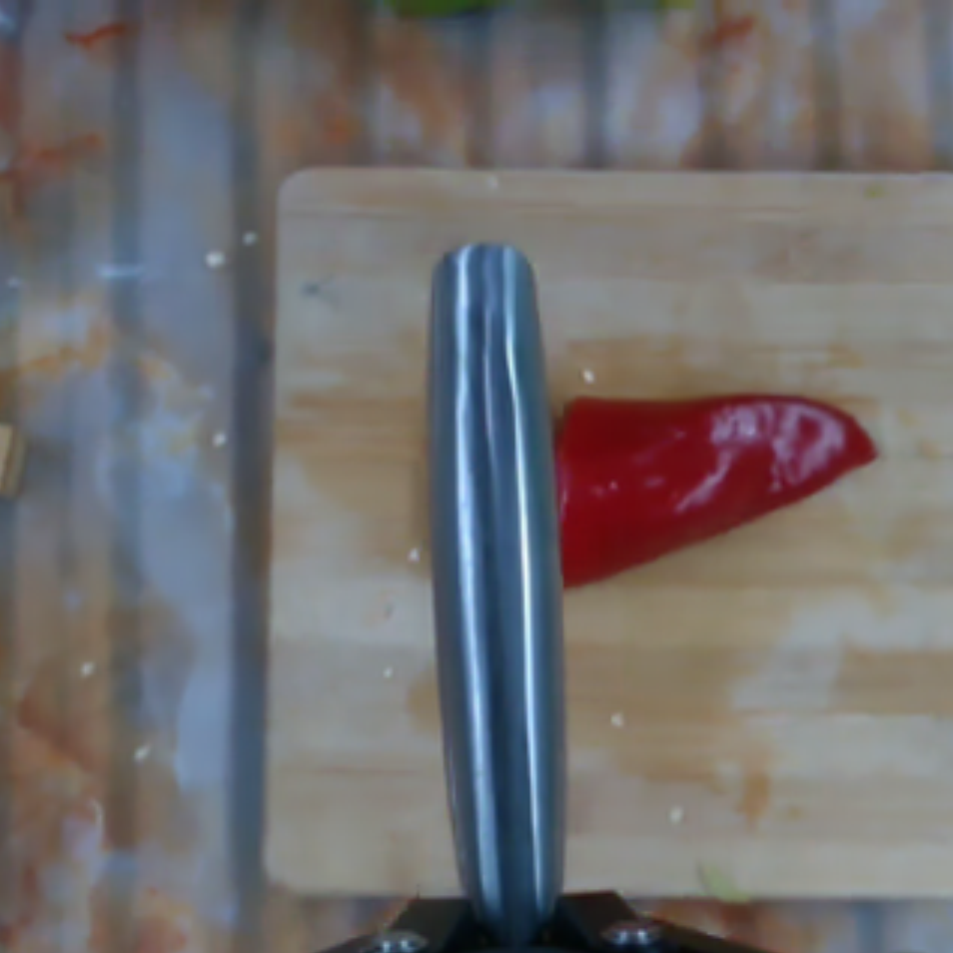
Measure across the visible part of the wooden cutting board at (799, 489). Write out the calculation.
Real size ≈ 23.4 cm
Endpoints: (796, 895), (802, 179)
Apparent size = √((802 - 796)² + (895 - 179)²) = 716 px
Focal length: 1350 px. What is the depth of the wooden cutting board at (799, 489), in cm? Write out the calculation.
Distance from the camera = focal length · real size / apparent size = 1350 · 23.4 / 716 = 44.1 cm
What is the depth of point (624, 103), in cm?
47.1
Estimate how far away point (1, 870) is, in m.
0.44
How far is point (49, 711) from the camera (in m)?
0.44
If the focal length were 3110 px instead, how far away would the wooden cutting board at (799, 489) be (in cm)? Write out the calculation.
Distance from the camera = focal length · real size / apparent size = 3110 · 23.4 / 716 = 101.6 cm
